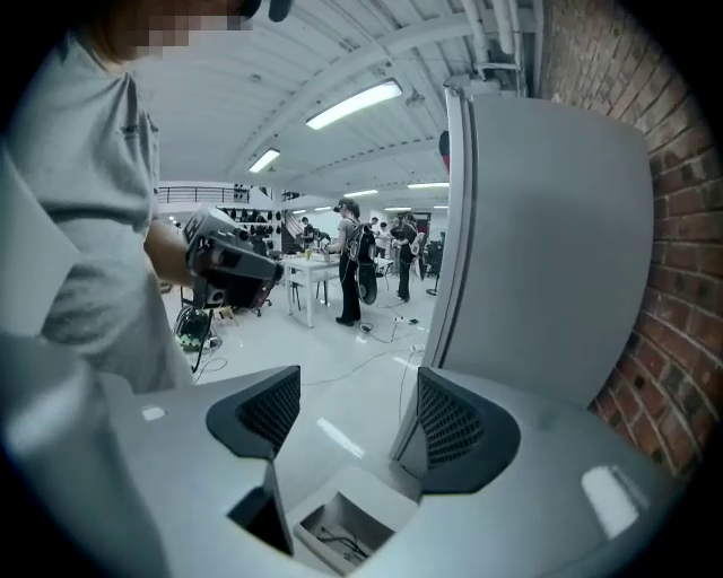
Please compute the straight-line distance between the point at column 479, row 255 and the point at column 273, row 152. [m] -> approx. 3.334 meters
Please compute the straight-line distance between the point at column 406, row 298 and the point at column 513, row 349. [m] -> approx. 2.912 meters
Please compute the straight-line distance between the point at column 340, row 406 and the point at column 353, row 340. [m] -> approx. 0.849 meters
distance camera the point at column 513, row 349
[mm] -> approx. 305 millimeters
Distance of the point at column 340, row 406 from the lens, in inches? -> approx. 41.0 inches
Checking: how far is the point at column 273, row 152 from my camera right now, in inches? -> approx. 87.6 inches
